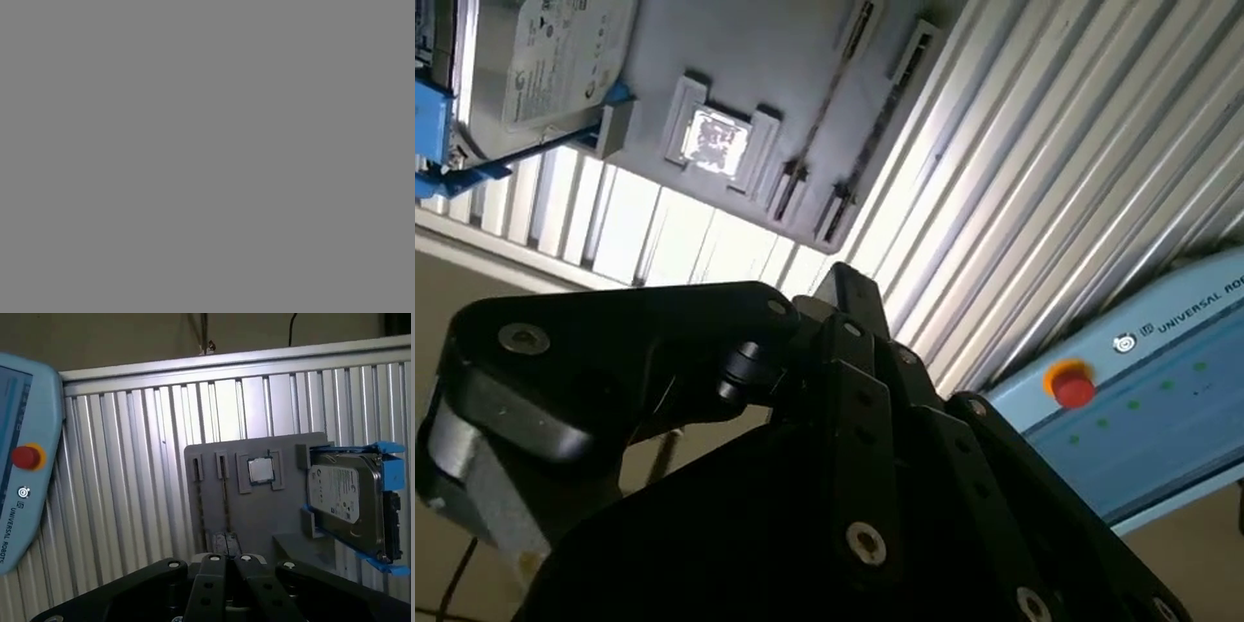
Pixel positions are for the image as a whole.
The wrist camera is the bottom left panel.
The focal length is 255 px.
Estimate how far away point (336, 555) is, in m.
0.384
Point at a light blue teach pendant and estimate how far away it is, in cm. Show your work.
Location: (16, 475)
Endpoints: (32, 360), (32, 540)
Apparent size = 540 − 360 = 180 px
Actual size ≈ 24.2 cm
Depth = focal length × actual size / apparent size = 255 × 24.2 / 180 = 34.3 cm
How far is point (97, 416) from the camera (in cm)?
36.4
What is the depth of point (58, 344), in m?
1.096
